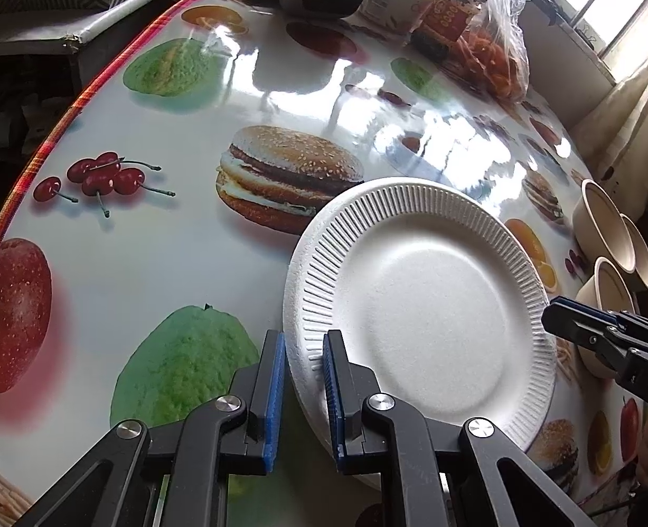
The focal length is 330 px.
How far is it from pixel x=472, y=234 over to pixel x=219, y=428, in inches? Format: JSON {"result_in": 7.1}
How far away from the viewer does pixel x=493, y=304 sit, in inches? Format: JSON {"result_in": 7.2}
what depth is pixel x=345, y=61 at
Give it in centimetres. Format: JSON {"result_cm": 28.3}
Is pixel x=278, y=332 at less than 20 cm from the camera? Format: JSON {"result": true}
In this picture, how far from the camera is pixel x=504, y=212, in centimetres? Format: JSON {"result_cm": 26.1}
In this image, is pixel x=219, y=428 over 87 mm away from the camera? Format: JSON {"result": false}
